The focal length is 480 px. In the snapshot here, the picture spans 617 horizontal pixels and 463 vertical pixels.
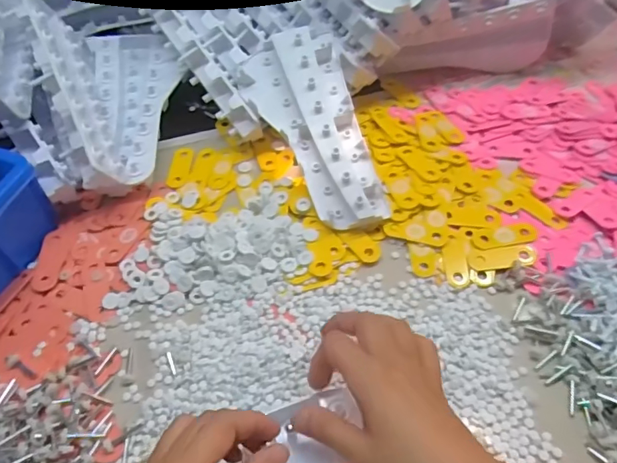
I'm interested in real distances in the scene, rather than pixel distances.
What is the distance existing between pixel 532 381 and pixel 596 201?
219 mm

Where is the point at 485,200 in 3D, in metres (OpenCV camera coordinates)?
(0.186, -0.032, 0.507)

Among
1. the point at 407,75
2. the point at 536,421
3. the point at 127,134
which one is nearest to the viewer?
the point at 536,421

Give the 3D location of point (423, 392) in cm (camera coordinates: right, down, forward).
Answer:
(7.7, 10.7, 32.1)

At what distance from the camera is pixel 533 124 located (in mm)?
576

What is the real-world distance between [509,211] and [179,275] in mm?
341

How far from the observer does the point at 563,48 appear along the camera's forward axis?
0.682 m

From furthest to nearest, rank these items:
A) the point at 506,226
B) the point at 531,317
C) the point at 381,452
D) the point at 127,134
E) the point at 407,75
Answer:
the point at 407,75 → the point at 127,134 → the point at 506,226 → the point at 531,317 → the point at 381,452

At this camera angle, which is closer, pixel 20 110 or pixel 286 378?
pixel 286 378

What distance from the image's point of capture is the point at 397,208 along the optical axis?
0.503m

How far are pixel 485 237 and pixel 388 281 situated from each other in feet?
0.357

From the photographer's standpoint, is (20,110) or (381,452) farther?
(20,110)

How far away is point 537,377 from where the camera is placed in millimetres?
409

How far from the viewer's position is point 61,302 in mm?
456

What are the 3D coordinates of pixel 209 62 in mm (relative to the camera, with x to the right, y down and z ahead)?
(-110, -187, 537)

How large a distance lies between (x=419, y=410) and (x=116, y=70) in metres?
0.519

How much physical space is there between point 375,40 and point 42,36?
33.8cm

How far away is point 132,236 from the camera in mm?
498

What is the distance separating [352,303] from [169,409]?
7.23 inches

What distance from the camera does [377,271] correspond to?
47.4cm

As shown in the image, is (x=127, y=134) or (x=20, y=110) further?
(x=127, y=134)

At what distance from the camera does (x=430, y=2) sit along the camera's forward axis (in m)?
0.527

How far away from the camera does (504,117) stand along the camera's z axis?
1.914 feet
